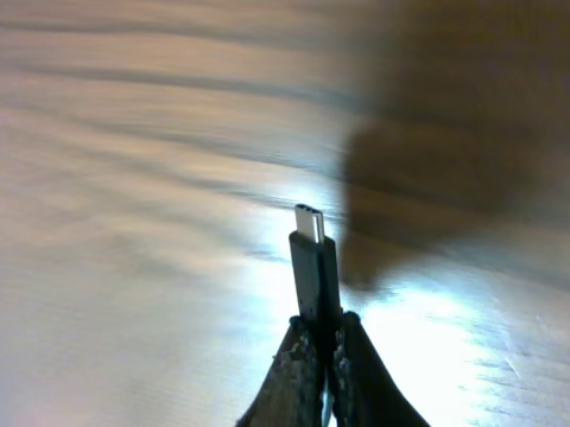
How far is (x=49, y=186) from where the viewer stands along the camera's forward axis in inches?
5.12

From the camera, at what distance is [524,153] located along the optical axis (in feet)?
0.254

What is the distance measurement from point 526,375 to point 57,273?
0.507 ft

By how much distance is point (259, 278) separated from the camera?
0.114m

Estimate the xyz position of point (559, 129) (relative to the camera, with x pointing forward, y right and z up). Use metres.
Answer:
(0.073, 0.056, 0.017)

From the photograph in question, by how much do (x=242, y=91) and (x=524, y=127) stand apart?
6.4cm

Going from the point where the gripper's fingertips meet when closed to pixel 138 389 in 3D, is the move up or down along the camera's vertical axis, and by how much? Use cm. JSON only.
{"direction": "down", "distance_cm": 3.5}

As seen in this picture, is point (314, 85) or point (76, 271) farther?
point (76, 271)

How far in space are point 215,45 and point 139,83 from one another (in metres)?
0.025

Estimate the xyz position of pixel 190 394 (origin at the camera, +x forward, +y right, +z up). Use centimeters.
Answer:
(14.5, -3.4, -6.7)

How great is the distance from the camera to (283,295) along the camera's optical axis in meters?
0.113

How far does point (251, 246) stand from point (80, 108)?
0.063 m

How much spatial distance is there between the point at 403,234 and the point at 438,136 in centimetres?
2.5

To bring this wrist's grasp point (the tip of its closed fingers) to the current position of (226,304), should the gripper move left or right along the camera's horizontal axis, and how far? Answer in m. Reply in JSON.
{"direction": "left", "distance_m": 0.025}

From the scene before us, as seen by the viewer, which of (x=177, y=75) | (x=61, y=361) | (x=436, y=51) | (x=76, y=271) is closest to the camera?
(x=436, y=51)

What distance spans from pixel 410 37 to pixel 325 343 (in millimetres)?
67

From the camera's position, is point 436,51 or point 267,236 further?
point 267,236

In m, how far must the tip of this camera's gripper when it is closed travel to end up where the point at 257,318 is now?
0.030

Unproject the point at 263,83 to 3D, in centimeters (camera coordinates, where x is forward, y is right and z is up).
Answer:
(9.2, -0.5, 3.1)

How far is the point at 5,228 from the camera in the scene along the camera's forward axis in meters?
0.146

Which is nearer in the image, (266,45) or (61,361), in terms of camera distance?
(266,45)

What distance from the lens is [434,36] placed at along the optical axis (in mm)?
76

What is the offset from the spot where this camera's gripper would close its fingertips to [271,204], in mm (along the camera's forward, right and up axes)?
(9, -11, 37)

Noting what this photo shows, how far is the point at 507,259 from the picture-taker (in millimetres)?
86

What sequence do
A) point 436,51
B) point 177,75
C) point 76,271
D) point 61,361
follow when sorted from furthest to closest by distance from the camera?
point 61,361
point 76,271
point 177,75
point 436,51

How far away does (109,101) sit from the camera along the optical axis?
109 mm

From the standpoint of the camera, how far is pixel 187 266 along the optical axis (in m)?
0.122
